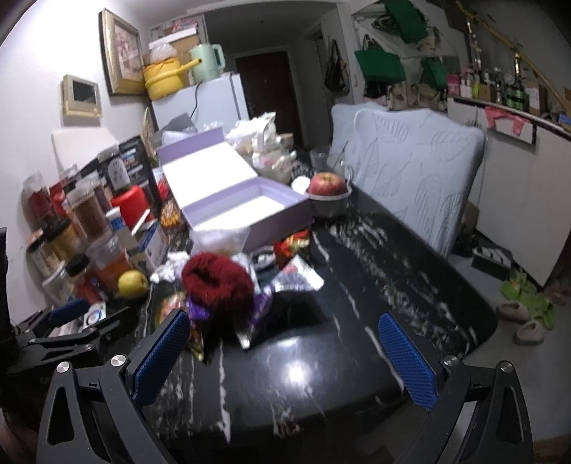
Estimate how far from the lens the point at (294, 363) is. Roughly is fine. 23 centimetres
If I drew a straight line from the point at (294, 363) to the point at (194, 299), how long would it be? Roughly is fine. 14 centimetres
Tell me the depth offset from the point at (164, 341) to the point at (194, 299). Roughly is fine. 18 centimetres
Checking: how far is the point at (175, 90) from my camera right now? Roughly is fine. 97 centimetres
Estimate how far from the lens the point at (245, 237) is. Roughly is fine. 35 centimetres
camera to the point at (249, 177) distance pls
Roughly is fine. 60 centimetres
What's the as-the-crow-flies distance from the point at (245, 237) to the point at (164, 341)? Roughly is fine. 27 centimetres
